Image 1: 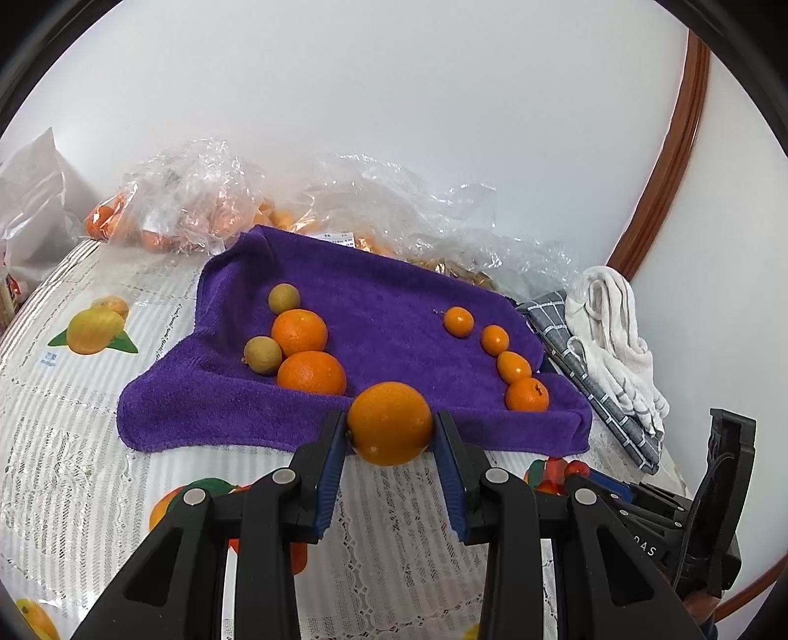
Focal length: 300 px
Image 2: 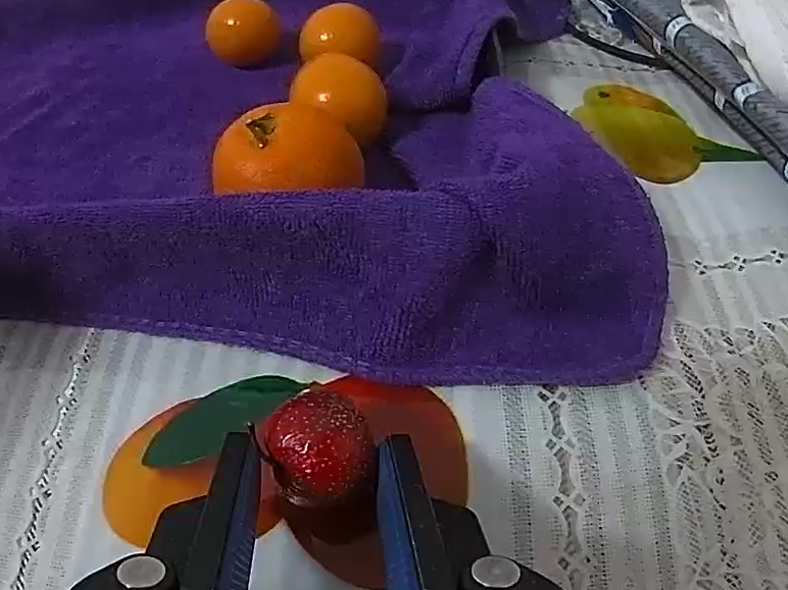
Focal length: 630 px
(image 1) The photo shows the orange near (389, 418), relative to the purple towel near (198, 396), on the right.
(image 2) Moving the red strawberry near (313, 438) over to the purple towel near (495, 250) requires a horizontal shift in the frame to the right.
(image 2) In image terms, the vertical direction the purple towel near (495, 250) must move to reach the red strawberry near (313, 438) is down.
